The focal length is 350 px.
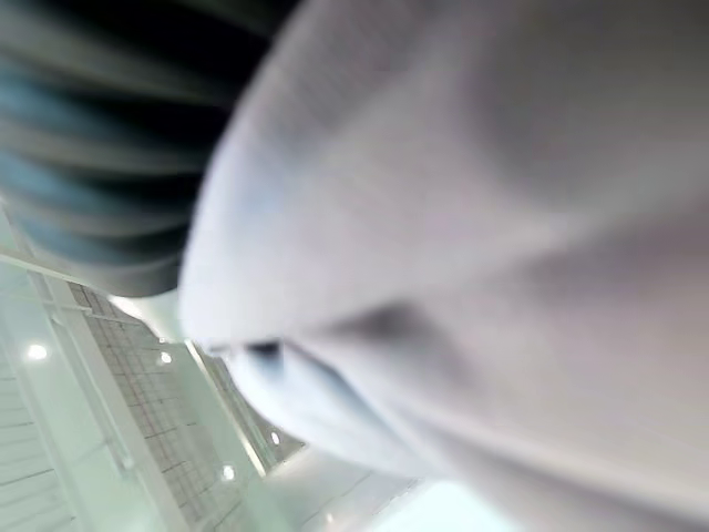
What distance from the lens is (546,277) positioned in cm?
4.4

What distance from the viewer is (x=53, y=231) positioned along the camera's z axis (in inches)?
2.82

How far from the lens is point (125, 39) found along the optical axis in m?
0.045

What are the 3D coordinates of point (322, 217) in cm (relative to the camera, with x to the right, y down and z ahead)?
(-0.2, -1.0, 5.4)

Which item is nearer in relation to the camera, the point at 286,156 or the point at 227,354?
the point at 286,156

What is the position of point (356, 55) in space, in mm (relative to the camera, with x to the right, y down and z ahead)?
(3, -31, 48)

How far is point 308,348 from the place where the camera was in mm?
64

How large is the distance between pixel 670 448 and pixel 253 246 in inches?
2.50

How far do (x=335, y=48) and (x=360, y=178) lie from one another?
0.058 feet

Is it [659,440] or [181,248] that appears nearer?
[659,440]

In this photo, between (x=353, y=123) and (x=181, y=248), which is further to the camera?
(x=181, y=248)

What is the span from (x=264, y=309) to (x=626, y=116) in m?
0.059

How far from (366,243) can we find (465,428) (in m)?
0.032

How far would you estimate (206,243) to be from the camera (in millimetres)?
66

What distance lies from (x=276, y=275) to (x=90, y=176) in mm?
36

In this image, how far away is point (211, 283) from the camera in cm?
7.1

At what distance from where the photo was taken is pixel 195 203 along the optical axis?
0.216 ft

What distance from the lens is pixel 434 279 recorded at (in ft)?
0.166

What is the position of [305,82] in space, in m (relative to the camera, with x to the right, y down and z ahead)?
(-0.005, -0.029, 0.051)

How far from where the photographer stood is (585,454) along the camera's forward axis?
1.83 inches
